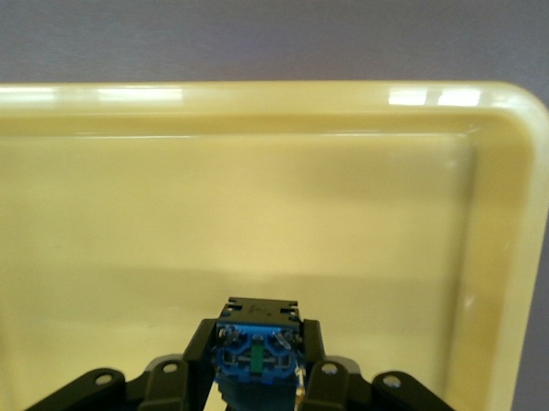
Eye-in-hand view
Prompt: Estimate the camera's range to the yellow-capped button @ (x=254, y=355). A rough figure will do.
Response: about 14 centimetres

Prompt: Checking: how far is point (x=120, y=331) from the yellow-capped button @ (x=254, y=355)? A rough figure will do.
Response: about 12 centimetres

Prompt: Depth order question: does point (x=241, y=109) come after point (x=17, y=150) going away from the camera? Return a boolean.
Response: false

